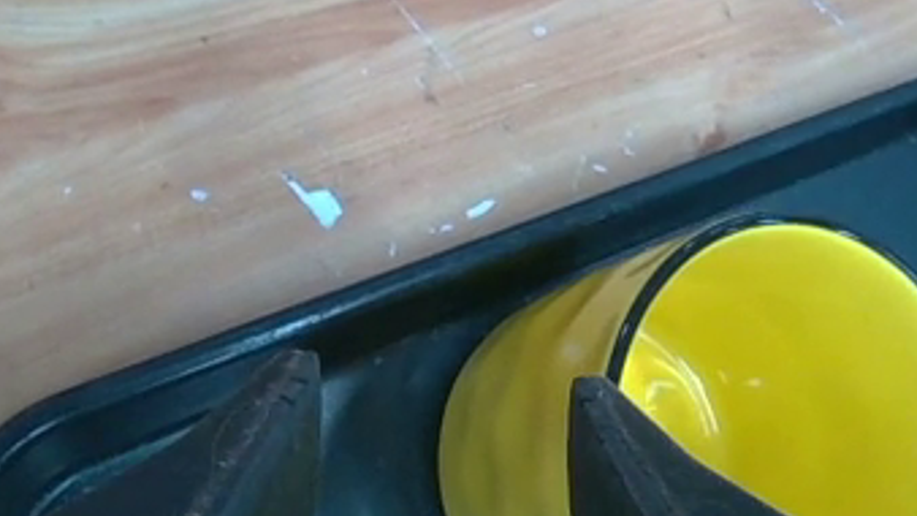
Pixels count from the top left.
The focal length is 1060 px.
**Is the yellow cup located at (x=774, y=343) inside a full-height crop that spans from the image's left edge to the gripper?**
no

**Which way should the yellow cup located at (x=774, y=343) slide to get closer to the centre of the photo, left or right?**
left

